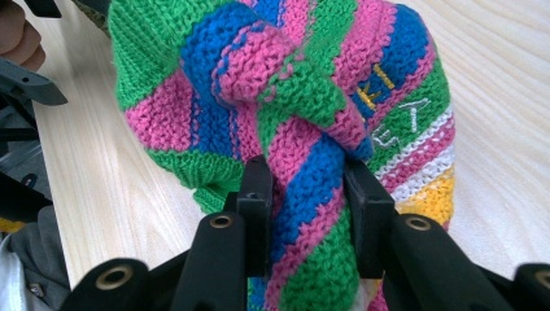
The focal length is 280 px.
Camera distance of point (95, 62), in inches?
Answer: It's about 11.7 in away.
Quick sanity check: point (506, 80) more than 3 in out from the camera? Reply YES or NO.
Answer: YES
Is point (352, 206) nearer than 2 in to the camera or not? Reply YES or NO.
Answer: NO
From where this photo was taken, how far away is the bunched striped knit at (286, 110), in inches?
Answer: It's about 3.0 in away.
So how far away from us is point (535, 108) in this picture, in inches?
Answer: 6.7 in or so.
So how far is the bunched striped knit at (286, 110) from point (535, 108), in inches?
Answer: About 7.2 in, straight-line.
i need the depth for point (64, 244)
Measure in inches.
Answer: The camera is 8.6 in from point (64, 244).
